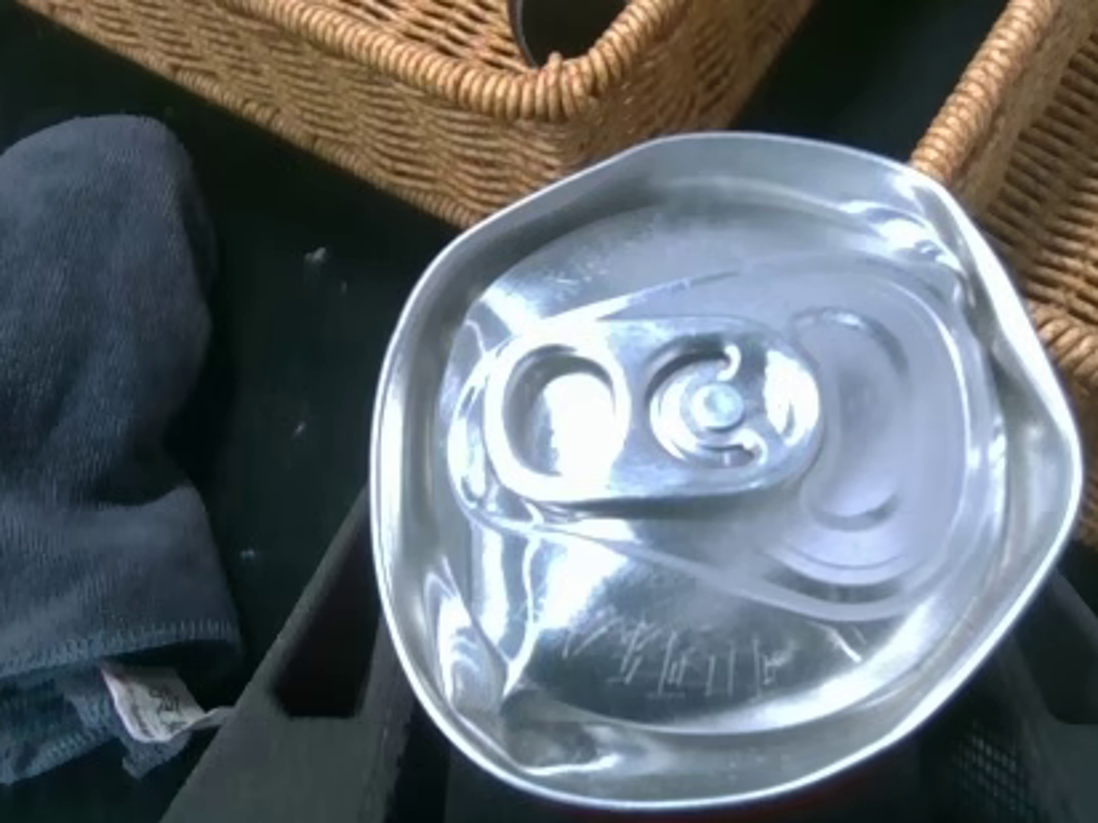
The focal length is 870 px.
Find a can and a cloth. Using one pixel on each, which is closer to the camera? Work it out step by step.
Can: pixel (726, 494), depth ≈ 8.6 cm
Cloth: pixel (38, 560), depth ≈ 19.4 cm
Compare the depths: 8.6 < 19.4
Closer to the camera: can
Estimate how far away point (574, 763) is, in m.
0.084
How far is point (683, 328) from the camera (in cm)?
9.4
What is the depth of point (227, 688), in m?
0.215
